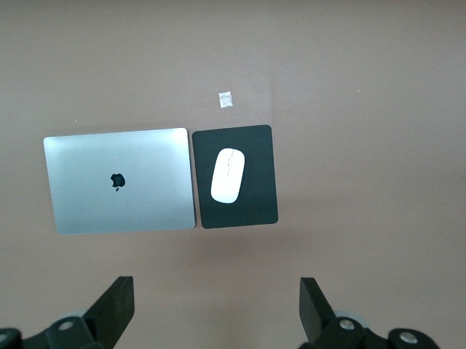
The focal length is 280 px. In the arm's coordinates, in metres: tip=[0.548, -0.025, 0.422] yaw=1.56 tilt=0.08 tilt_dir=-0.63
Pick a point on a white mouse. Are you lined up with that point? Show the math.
White mouse: pixel (227, 177)
Where the gripper would land: (240, 176)
Error right in the image ≈ -0.025 m
Error up in the image ≈ -0.002 m
Image right, in the arm's axes = (cos(yaw), sin(yaw)) = (cos(1.56), sin(1.56)) = (0.011, 1.000)
Image up, in the arm's axes = (-sin(yaw), cos(yaw)) = (-1.000, 0.011)
Move = error right · image right + error up · image up = -0.025 · (0.011, 1.000) + (-0.002) · (-1.000, 0.011) = (0.002, -0.025) m
Target = tip + move = (0.548, -0.025) + (0.002, -0.025) = (0.550, -0.050) m
Length of the move = √(0.002² + (-0.025)²) = 0.025 m
Lined up (within 0.02 m)? 0.025 ≥ 0.02, so no
